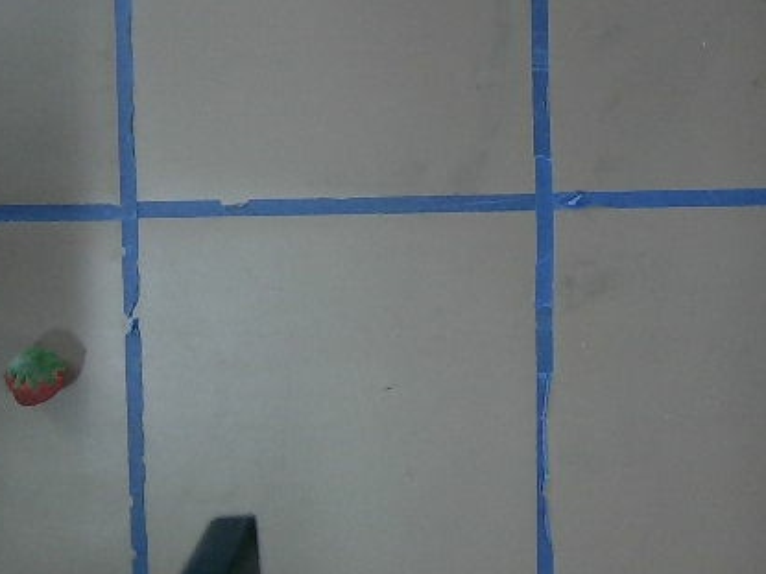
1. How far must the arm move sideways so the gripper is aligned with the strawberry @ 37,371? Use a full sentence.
To be in line with the strawberry @ 37,371, the fingertips should slide 25 cm to the left.
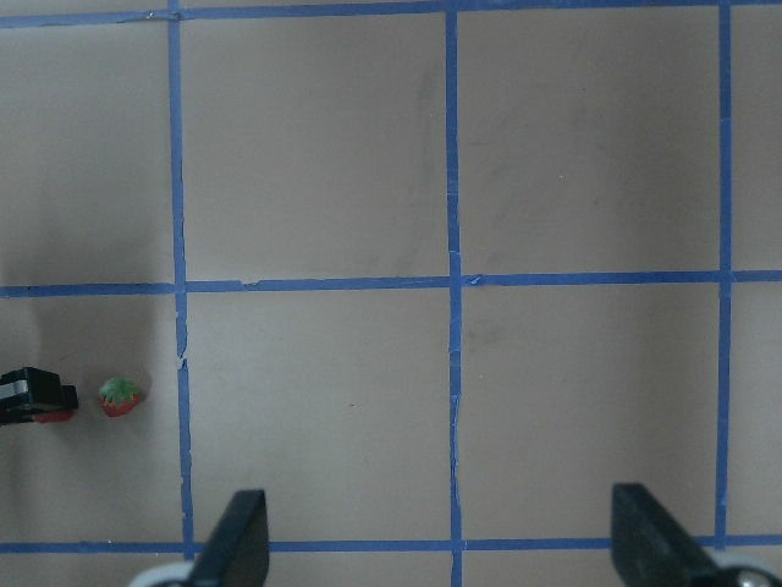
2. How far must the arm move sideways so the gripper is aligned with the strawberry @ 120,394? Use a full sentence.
To be in line with the strawberry @ 120,394, the fingertips should slide 25 cm to the left.
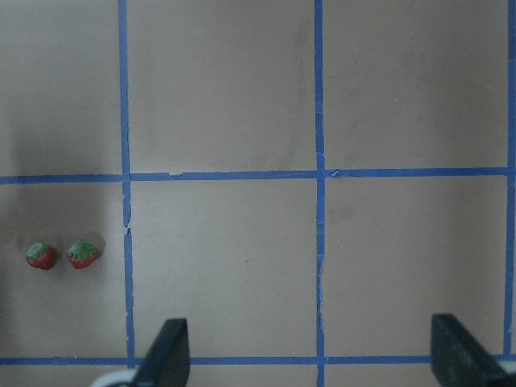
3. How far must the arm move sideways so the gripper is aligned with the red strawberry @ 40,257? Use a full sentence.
To be in line with the red strawberry @ 40,257, the fingertips should slide 30 cm to the left.
